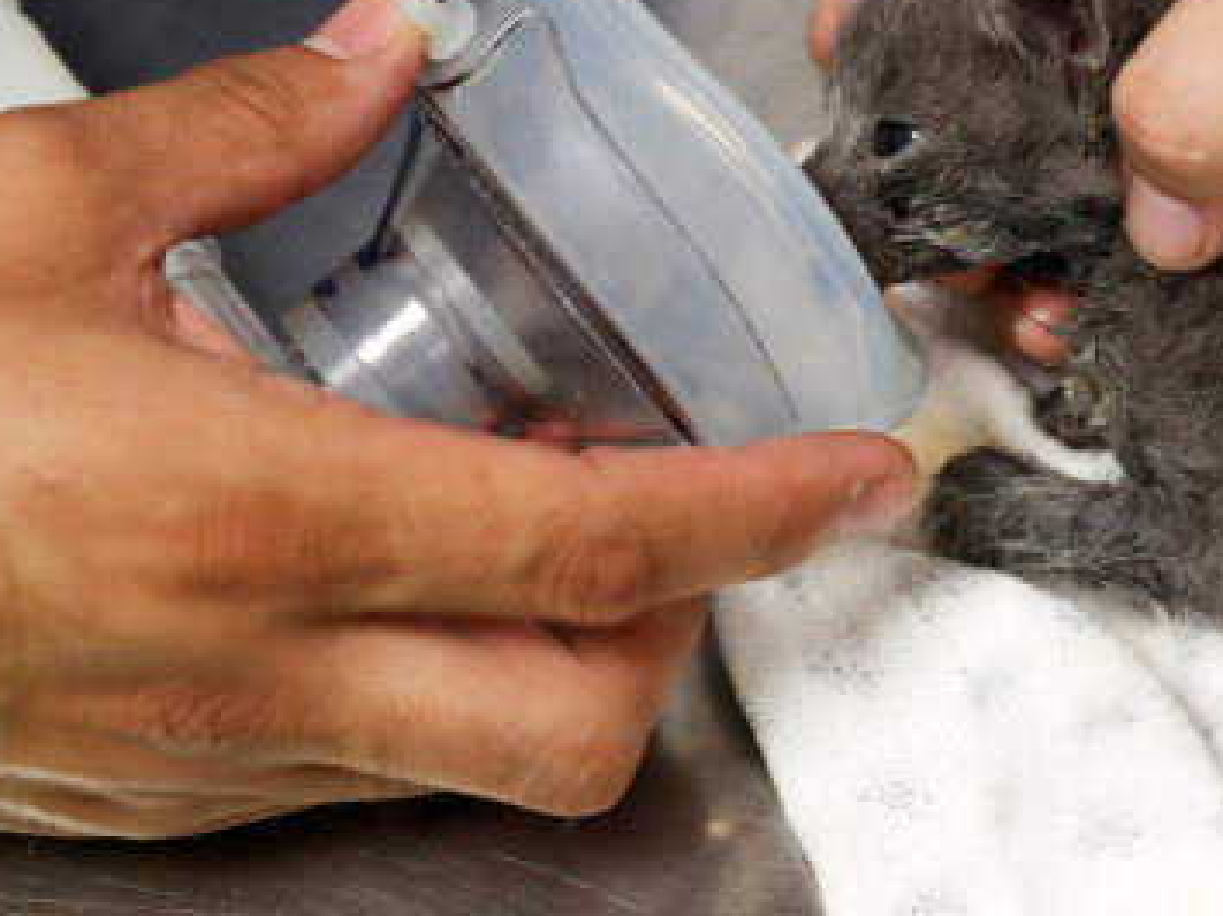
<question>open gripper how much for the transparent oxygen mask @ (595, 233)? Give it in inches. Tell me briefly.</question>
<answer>From the image, the width of the transparent oxygen mask @ (595, 233) is estimated at 3.0 inches.</answer>
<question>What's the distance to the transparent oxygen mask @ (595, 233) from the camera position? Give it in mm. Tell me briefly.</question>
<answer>From where the picture was taken, the transparent oxygen mask @ (595, 233) is about 343 millimetres away.</answer>
